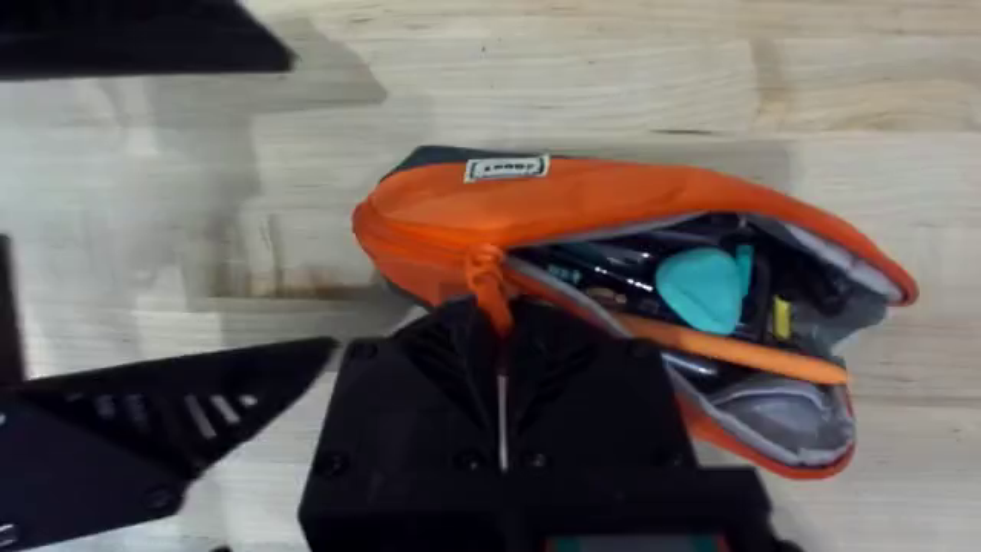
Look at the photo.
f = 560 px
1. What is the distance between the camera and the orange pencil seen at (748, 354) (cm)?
22.4 cm.
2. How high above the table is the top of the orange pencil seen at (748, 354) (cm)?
6.6 cm.
